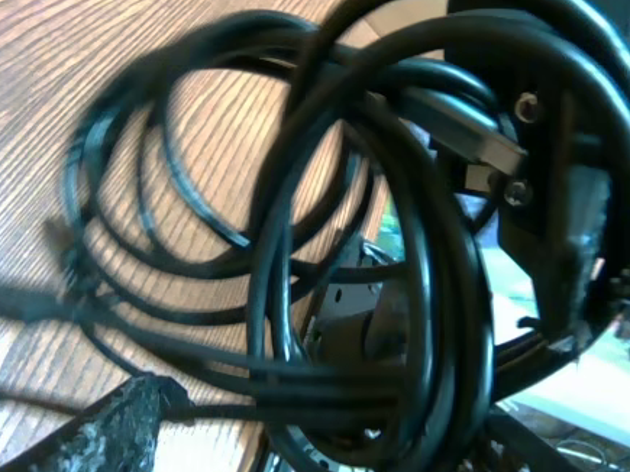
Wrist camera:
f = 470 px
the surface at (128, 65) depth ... 42.0 centimetres
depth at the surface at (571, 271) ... 6.3 centimetres
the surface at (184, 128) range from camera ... 43.8 centimetres
